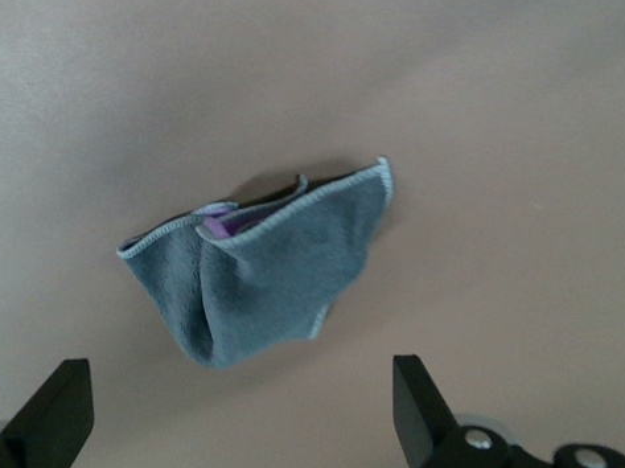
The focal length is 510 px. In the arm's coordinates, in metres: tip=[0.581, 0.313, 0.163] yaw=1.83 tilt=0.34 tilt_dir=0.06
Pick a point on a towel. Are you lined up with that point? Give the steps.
Towel: pixel (260, 267)
Spot straight below the gripper: (275, 158)
Gap right in the image ≈ -0.005 m
Gap up in the image ≈ -0.043 m
Image right, in the arm's axes = (cos(yaw), sin(yaw)) = (cos(1.83), sin(1.83)) = (-0.256, 0.967)
Image up, in the arm's axes = (-sin(yaw), cos(yaw)) = (-0.967, -0.256)
Move = gap right · image right + gap up · image up = -0.005 · (-0.256, 0.967) + (-0.043) · (-0.967, -0.256) = (0.043, 0.006) m
New position = tip + move = (0.581, 0.313) + (0.043, 0.006) = (0.624, 0.319) m
Distance to move = √(0.043² + 0.006²) = 0.043 m
Lined up (within 0.02 m)? 0.043 ≥ 0.02, so no
